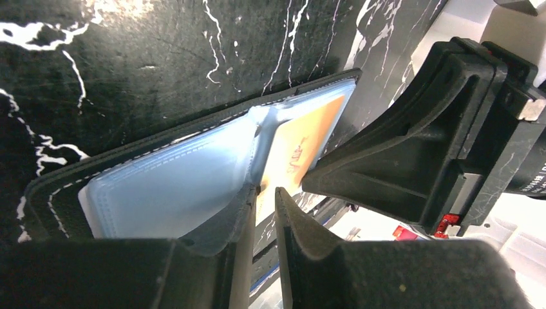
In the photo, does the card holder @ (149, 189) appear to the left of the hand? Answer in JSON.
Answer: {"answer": true}
